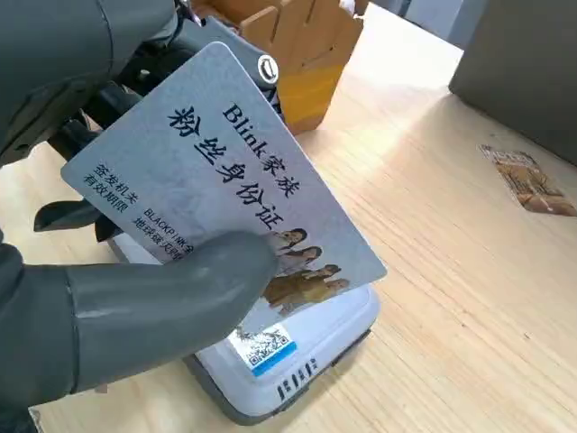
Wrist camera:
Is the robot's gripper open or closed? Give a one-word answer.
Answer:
Closed
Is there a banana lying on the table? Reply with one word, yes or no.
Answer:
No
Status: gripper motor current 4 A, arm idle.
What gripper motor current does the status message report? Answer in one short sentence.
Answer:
The gripper motor current is 4 A.
What's the camera's distance to the sensor at pixel (293, 362)? Measure in metres.
Answer:
0.17
Pick the nearer of the spot at (291, 382) and the spot at (357, 208).
Answer:
spot at (291, 382)
Between the spot at (36, 253) and the spot at (291, 382), how far is it? Measure in metres.
Answer:
0.14
Between the spot at (54, 160) and the spot at (141, 382), which is further from where the shot was taken?
Answer:
spot at (54, 160)
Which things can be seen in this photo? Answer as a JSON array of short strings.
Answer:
["dark grey robot hand", "printed card", "white device with a QR code label", "brown container", "small brown picture card", "light wooden table"]
